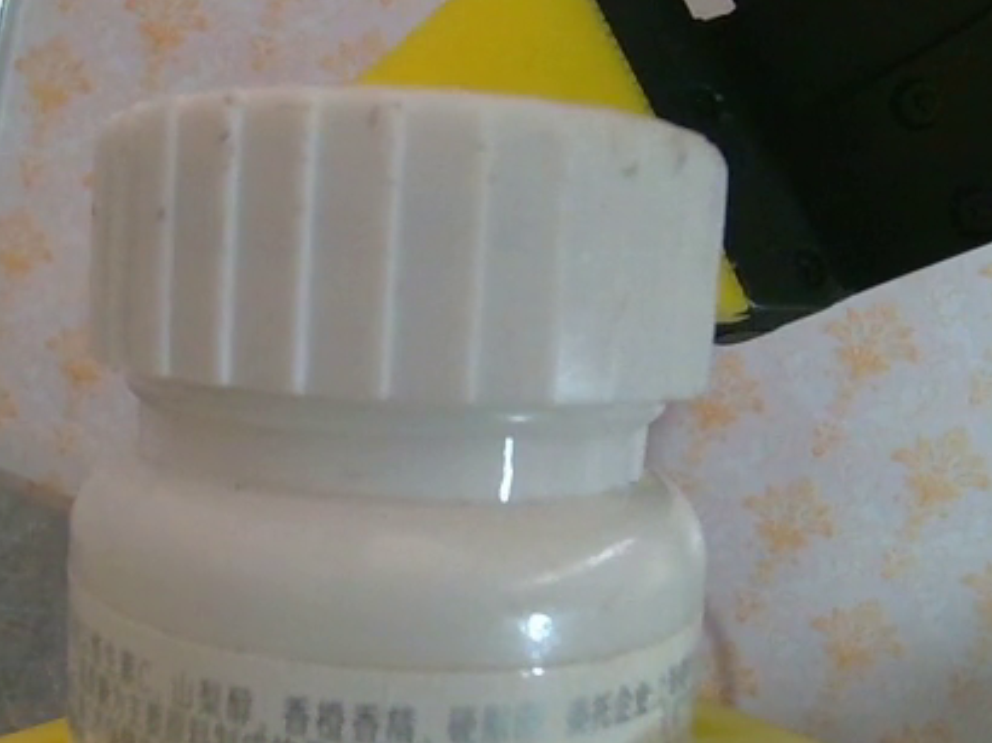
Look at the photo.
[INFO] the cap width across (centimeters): 1.5
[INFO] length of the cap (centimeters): 3.7
